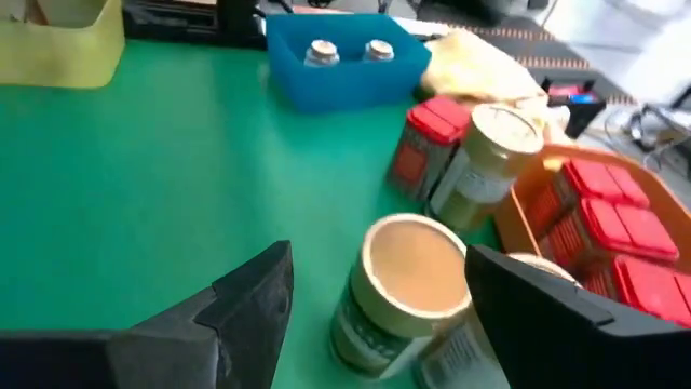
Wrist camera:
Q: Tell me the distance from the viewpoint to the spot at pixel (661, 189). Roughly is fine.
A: 316 millimeters.
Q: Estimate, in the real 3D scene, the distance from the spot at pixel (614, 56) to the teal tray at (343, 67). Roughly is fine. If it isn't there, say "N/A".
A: 3978 millimeters.
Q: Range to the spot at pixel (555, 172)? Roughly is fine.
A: 339 millimeters.
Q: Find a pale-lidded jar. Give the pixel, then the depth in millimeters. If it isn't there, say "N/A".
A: (488, 157), 266 millimeters
